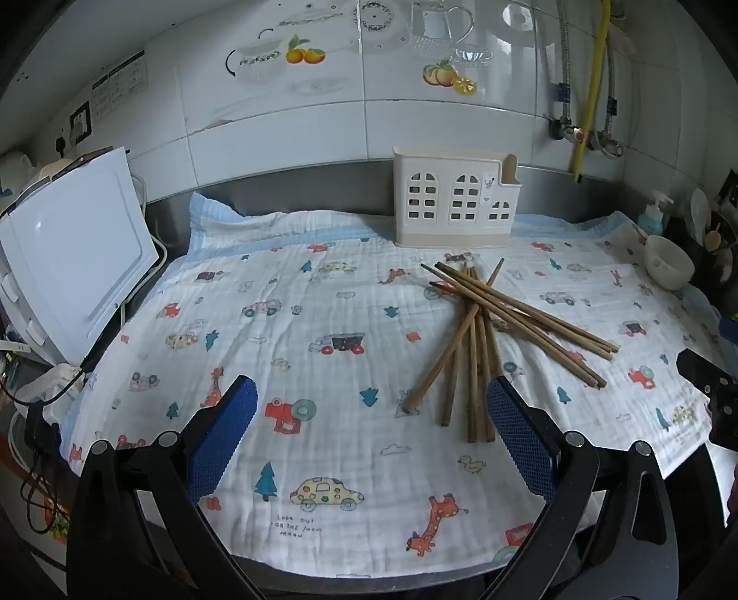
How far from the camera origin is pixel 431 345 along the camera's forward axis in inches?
10.69

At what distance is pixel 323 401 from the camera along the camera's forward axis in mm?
228

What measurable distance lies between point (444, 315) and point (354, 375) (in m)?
0.119

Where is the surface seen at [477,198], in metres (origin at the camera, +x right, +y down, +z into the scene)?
(0.149, -0.141, 0.367)

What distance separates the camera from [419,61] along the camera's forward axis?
0.346 metres

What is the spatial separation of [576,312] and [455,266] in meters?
0.178

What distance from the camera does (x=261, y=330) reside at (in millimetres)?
297

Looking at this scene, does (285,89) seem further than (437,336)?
Yes

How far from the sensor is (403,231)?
1.349 feet

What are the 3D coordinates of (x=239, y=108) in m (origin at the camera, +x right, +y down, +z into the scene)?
(-0.227, -0.325, 0.370)

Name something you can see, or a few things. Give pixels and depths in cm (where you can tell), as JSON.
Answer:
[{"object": "printed cloth", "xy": [322, 295], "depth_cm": 33.9}, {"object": "cream holder", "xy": [455, 198], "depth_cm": 36.8}, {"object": "white board", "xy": [74, 258]}]

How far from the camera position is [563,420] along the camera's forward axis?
0.618 ft

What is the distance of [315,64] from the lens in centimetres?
34.0

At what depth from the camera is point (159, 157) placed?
389mm

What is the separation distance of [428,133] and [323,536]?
0.550 m

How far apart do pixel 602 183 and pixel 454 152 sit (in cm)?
42.1

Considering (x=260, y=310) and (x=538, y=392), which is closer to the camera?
(x=538, y=392)

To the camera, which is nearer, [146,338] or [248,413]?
[248,413]
